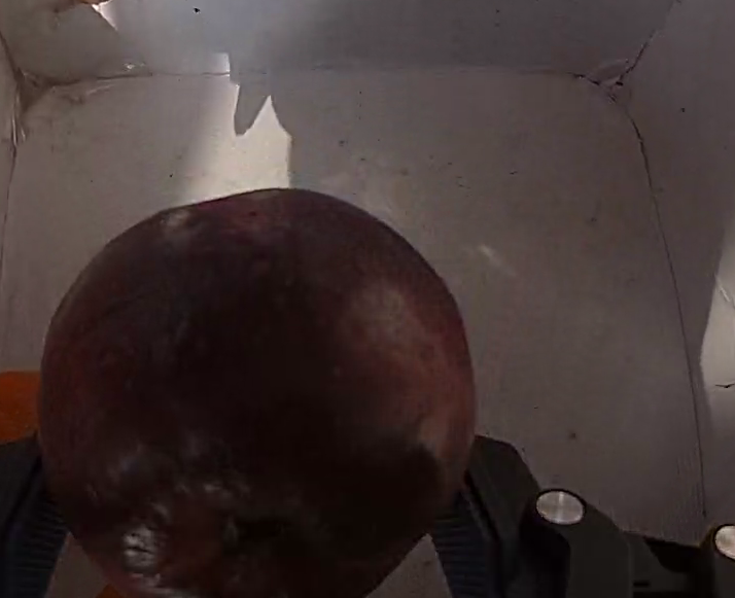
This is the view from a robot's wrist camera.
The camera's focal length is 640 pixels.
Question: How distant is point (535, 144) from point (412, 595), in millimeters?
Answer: 161 millimetres

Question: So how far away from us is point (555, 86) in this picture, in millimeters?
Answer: 237 millimetres

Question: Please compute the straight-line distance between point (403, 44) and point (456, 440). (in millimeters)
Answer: 175 millimetres

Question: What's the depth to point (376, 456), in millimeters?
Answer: 73 millimetres

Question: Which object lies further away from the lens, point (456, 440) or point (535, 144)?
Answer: point (535, 144)

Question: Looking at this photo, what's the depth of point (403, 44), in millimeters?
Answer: 219 millimetres

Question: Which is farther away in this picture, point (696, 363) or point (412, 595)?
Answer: point (696, 363)

